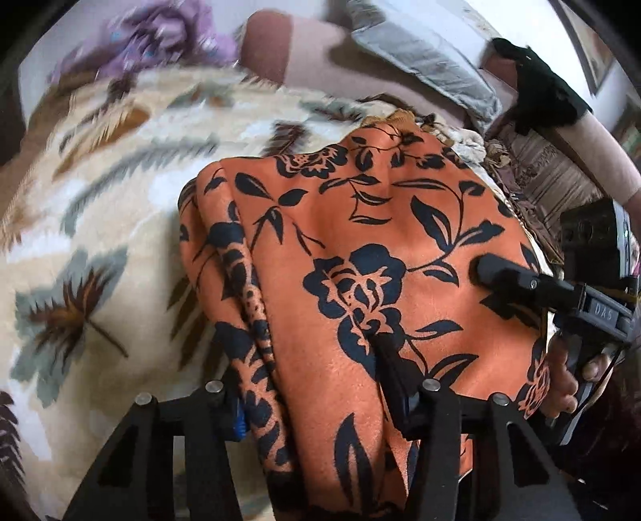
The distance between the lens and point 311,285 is 4.0 inches.
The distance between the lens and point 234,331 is 3.7 inches.
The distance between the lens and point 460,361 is 4.1 inches.
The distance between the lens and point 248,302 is 3.7 inches.
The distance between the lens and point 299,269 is 4.1 inches.
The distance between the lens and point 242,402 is 3.1 inches.
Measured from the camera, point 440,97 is 20.6 inches away.
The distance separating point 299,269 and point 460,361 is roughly 3.7 inches.
